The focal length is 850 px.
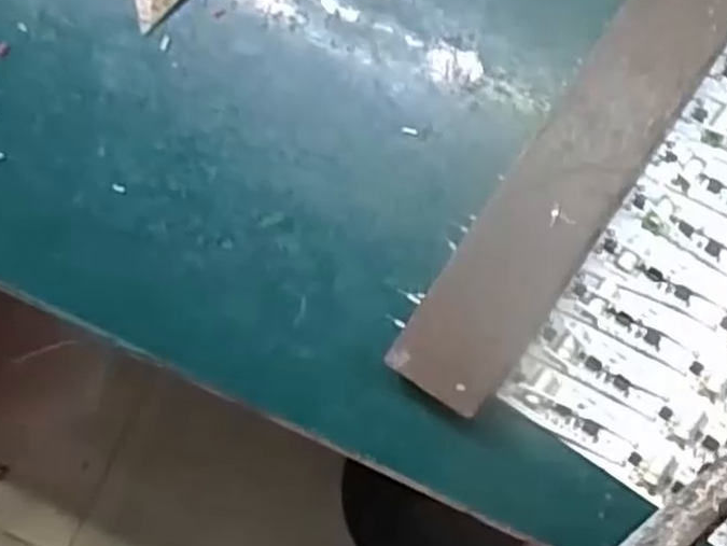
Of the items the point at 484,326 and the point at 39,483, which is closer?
the point at 484,326

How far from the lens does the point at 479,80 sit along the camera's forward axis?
0.294 m

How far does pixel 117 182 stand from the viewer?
1.050 ft

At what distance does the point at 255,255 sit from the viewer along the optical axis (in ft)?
1.001

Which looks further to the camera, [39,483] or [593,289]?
[39,483]

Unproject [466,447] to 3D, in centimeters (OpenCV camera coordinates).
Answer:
(3.5, 5.8, 27.7)

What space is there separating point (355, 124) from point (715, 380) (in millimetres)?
150

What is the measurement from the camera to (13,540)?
3.657ft

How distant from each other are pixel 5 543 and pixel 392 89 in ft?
3.278

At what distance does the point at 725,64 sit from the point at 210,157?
0.179 m

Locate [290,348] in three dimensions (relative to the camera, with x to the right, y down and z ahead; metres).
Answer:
(-0.022, 0.026, 0.296)

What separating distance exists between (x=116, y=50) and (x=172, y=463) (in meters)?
0.779

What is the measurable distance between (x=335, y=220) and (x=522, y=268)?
0.234 ft

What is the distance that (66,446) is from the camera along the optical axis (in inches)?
42.91

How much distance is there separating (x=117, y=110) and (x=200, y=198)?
43 millimetres

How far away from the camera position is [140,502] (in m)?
1.052

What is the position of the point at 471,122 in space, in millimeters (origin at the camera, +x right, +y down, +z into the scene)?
(38, -51, 292)

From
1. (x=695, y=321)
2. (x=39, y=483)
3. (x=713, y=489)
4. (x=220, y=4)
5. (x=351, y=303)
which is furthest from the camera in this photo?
(x=39, y=483)

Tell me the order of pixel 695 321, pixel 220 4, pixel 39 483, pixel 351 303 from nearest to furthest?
pixel 695 321 → pixel 351 303 → pixel 220 4 → pixel 39 483

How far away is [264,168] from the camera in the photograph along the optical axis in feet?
1.019

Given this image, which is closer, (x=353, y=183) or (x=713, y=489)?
(x=713, y=489)

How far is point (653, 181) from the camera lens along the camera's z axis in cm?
27.2

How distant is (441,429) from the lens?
0.279 metres
